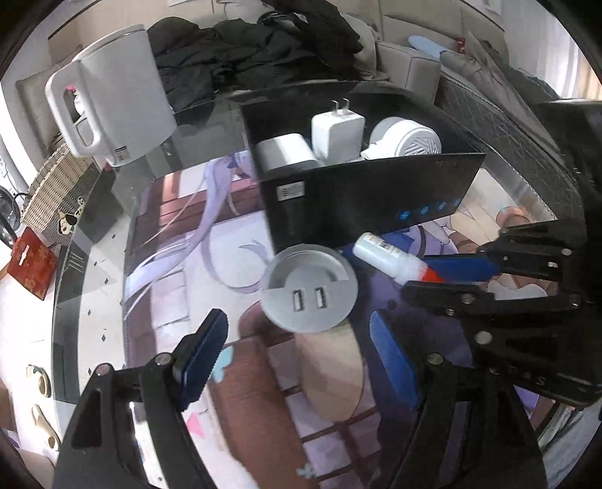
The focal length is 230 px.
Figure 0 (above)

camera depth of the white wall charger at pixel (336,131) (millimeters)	176
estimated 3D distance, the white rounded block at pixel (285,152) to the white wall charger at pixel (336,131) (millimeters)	53
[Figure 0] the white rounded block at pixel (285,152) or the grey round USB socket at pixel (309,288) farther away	white rounded block
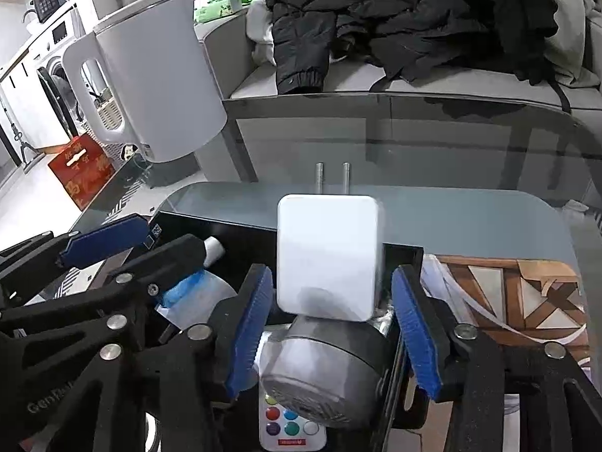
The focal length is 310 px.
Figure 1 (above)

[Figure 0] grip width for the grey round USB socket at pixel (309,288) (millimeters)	58
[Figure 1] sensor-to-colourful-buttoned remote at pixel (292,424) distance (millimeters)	141
